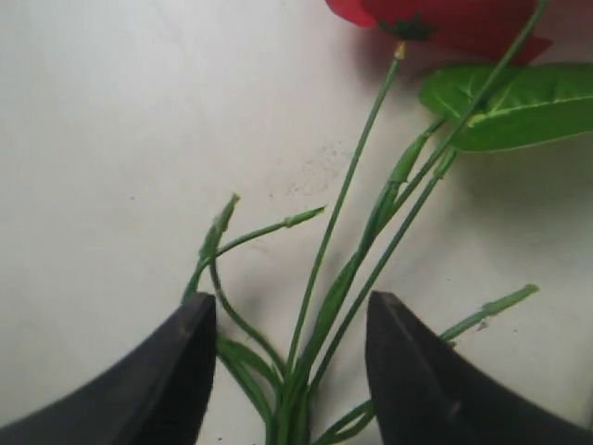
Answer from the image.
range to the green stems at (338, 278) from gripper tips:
10 centimeters
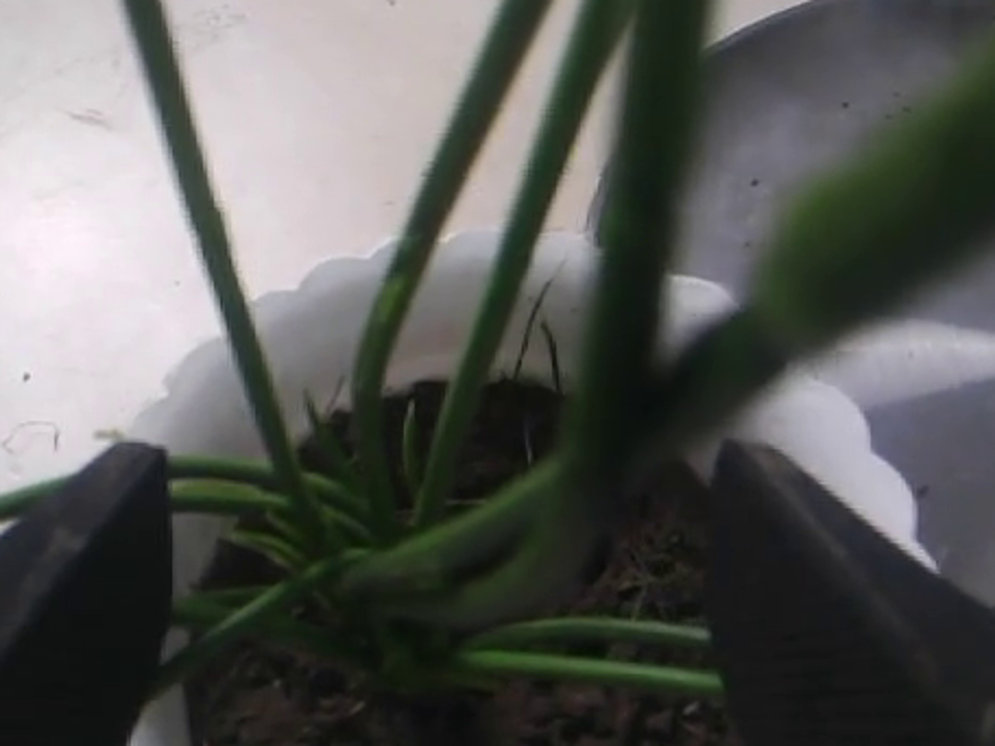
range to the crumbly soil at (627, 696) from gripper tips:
7 centimeters
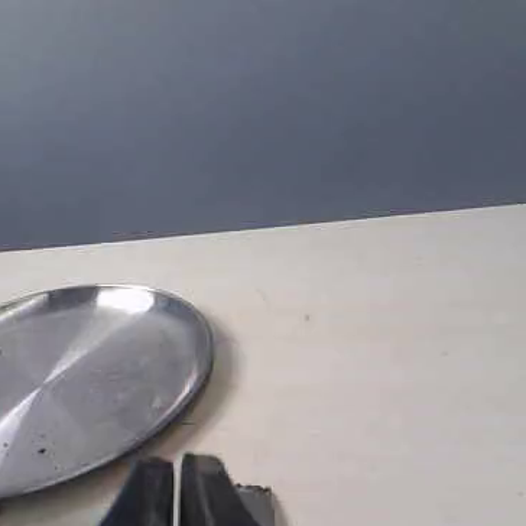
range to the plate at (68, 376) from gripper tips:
41 centimeters
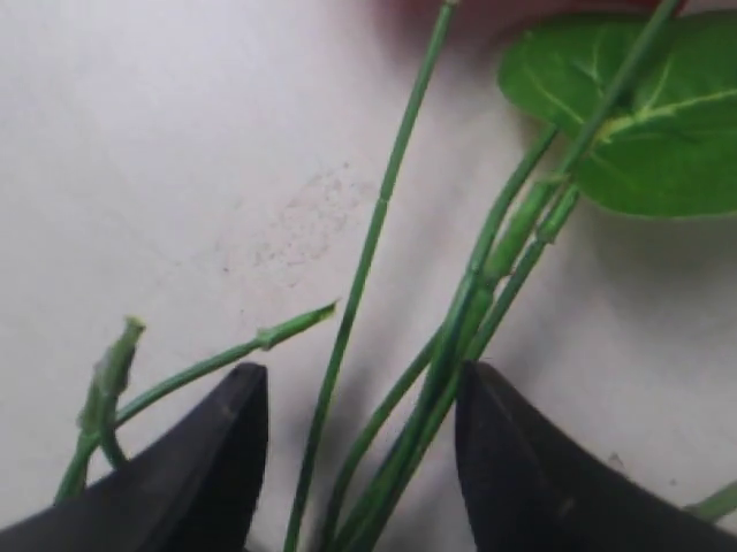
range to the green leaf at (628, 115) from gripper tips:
8 centimeters
